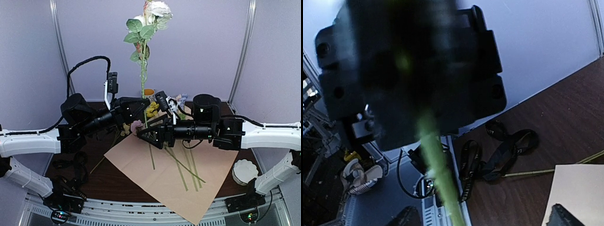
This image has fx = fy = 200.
Query: What's the horizontal offset of the black ribbon near x=504, y=150 from the tool tip in this view?
Result: 2.4 in right
Query: How far past the fingertips, in the pointing direction, is the black ribbon near x=504, y=150?
Result: approx. 14.6 in
